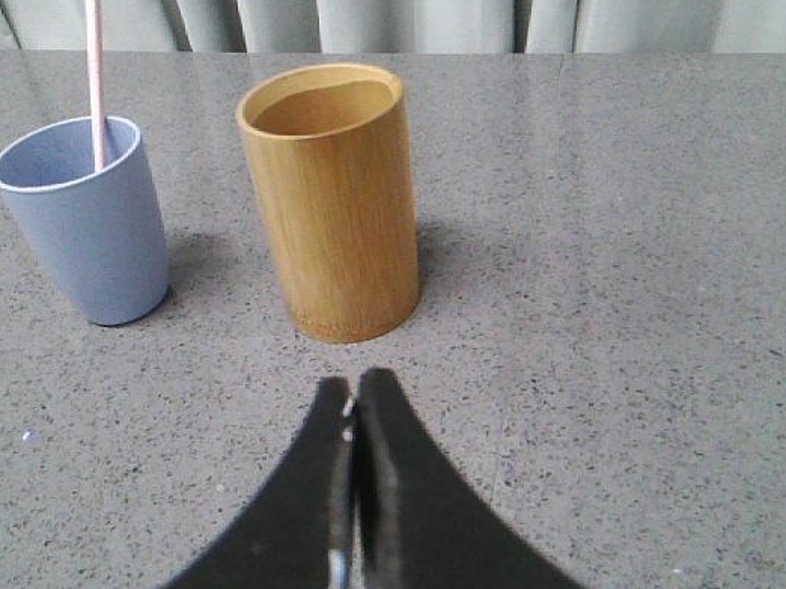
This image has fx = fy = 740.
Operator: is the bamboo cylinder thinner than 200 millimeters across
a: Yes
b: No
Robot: a
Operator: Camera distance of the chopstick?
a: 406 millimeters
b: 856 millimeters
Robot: a
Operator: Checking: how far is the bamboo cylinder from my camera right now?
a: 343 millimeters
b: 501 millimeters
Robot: a
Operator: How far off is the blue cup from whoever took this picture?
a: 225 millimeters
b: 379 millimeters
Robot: b
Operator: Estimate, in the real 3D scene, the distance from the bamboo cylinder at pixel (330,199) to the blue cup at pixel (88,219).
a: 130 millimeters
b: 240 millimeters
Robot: a
